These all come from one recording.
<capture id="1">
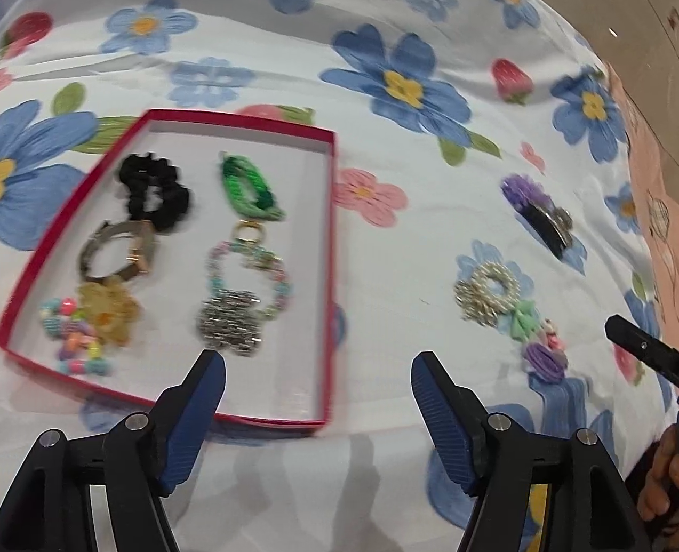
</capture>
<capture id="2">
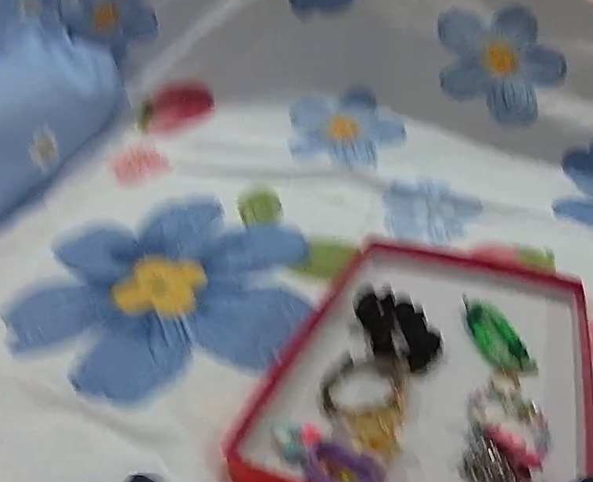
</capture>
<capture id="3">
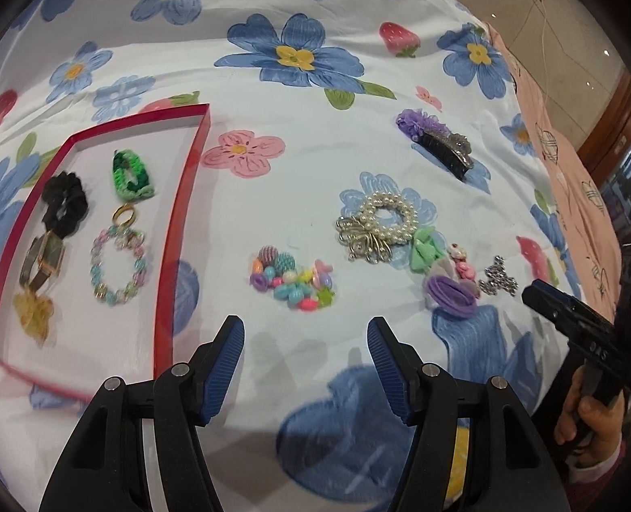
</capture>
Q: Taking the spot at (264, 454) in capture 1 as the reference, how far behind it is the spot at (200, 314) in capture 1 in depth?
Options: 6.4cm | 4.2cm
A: 6.4cm
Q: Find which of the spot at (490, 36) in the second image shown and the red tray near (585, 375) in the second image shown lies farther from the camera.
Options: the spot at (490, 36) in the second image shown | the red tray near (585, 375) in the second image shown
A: the spot at (490, 36) in the second image shown
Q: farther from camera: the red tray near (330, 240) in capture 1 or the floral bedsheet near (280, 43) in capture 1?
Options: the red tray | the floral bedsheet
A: the floral bedsheet
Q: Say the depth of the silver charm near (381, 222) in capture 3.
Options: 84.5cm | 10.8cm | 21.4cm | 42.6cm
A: 21.4cm
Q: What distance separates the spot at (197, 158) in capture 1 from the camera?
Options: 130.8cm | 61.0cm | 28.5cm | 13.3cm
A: 28.5cm
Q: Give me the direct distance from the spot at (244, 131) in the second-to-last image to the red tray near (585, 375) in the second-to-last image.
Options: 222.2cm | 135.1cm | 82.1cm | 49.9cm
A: 49.9cm
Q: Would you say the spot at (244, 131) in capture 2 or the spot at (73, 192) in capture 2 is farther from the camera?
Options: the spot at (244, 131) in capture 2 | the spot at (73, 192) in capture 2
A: the spot at (244, 131) in capture 2
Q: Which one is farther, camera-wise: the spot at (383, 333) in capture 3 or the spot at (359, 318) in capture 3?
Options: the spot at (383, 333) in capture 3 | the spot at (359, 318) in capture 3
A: the spot at (359, 318) in capture 3
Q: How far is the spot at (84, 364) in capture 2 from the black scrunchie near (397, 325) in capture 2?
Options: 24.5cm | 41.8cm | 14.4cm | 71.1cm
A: 24.5cm
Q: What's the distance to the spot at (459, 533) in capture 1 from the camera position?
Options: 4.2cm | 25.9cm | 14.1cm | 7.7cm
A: 14.1cm
